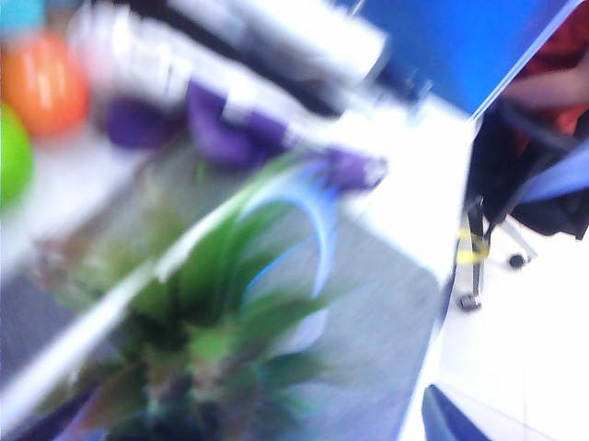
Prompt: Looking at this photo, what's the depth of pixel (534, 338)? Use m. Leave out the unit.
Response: 1.440

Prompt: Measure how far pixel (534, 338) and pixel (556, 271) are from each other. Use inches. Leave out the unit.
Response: 15.0

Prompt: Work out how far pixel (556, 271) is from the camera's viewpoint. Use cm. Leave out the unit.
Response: 167.8

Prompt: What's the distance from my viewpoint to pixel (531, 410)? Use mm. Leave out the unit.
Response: 1273

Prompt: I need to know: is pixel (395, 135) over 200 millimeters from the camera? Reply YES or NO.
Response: YES

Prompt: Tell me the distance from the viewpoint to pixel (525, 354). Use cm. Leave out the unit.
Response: 139.0

